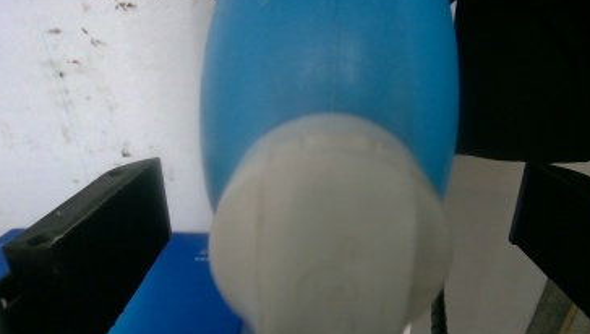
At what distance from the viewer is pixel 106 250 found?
0.072 meters

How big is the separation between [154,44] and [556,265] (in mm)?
265

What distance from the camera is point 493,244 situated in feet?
3.514

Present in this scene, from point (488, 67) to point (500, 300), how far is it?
1099 mm

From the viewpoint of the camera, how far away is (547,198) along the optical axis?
82 mm

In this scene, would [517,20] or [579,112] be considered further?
[579,112]

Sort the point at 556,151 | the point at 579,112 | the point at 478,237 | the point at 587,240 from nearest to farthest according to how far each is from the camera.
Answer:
the point at 587,240 → the point at 579,112 → the point at 556,151 → the point at 478,237

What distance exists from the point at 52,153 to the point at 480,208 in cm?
104.5

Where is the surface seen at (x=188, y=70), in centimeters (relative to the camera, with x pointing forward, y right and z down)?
(26.2, -8.0, -7.2)

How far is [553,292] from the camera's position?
113.8 centimetres

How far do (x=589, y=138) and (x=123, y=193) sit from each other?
18.41 inches

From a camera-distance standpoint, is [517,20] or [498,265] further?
[498,265]

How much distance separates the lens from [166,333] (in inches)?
8.93

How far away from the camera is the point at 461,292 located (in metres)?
1.162

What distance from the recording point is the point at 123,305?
7.9 cm

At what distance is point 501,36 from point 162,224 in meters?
0.365

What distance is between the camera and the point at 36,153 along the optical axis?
0.300 m

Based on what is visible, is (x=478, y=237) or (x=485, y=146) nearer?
(x=485, y=146)

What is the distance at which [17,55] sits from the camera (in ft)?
0.872

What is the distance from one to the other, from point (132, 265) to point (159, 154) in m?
0.228

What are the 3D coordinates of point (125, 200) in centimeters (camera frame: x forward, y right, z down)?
(7.8, -3.7, 0.7)

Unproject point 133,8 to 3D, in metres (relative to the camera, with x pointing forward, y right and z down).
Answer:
(0.246, -0.114, -0.112)

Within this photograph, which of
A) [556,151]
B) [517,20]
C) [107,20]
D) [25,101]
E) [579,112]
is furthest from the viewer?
[556,151]
